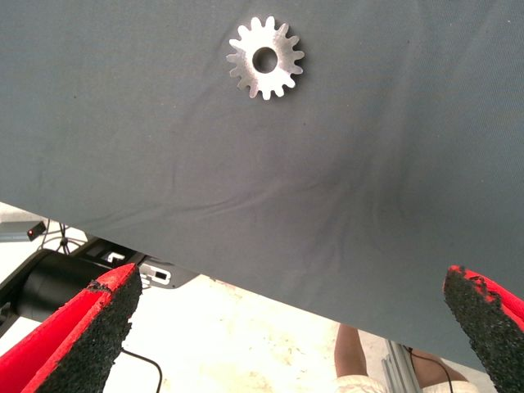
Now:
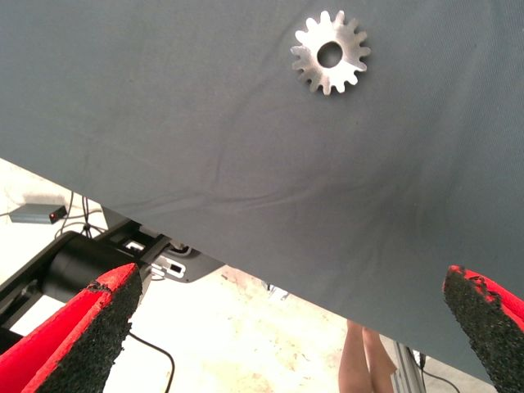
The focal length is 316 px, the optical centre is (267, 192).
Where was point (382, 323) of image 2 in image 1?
[352, 316]
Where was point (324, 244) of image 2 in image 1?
[287, 244]
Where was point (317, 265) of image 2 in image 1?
[283, 266]
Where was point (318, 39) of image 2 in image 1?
[251, 46]
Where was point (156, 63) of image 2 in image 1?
[98, 78]
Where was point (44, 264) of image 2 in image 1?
[17, 285]
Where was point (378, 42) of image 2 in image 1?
[315, 43]
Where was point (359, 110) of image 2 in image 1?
[305, 111]
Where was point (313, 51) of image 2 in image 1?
[248, 58]
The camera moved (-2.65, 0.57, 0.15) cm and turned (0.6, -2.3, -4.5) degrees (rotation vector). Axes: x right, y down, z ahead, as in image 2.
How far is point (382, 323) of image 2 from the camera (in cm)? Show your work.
Match in image 1: (352, 316)
Lens distortion: small
Corrected for the turn = (352, 316) rotated by (-0.6, 2.3, 4.5) degrees = (356, 328)
Disparity in x = 356 − 382 = -26 px
Pixels from centre = 356 − 267 = 89 px
Depth = (focal length × move right − pixels from centre × move ahead) / disparity = (316 × (-2.65) − 89 × 0.15) / (-26) = (-837.4 − 13.35) / (-26) = -850.75 / (-26) = 32.7 cm
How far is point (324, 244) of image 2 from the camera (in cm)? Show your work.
Match in image 1: (287, 244)
Lens distortion: small
Corrected for the turn = (287, 244) rotated by (-0.6, 2.3, 4.5) degrees = (296, 249)
Disparity in x = 296 − 324 = -28 px
Pixels from centre = 296 − 267 = 29 px
Depth = (focal length × move right − pixels from centre × move ahead) / disparity = (316 × (-2.65) − 29 × 0.15) / (-28) = (-837.4 − 4.35) / (-28) = -841.75 / (-28) = 30.1 cm
